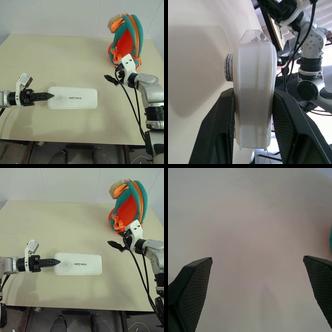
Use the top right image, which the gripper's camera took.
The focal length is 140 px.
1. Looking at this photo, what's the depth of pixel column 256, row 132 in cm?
About 9.9 cm
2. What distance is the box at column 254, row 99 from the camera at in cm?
About 8.6 cm
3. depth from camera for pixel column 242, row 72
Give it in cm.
About 8.1 cm
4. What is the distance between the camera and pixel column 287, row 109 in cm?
About 7.0 cm
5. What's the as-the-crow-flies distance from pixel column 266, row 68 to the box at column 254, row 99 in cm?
About 2.1 cm
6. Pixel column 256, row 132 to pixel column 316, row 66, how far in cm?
About 34.0 cm
